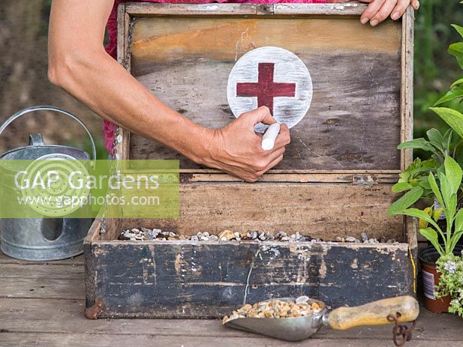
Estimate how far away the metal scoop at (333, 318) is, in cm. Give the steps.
Endpoints: (232, 328), (414, 297)
True span ~ 25.3 cm
Span in the image = sqrt((414 - 232)**2 + (328 - 297)**2) = 185 px
Focal length ~ 1880 px
Distance from the camera = focal length * true span / span in the image = 1880 * 25.3 / 185 = 257.1 cm
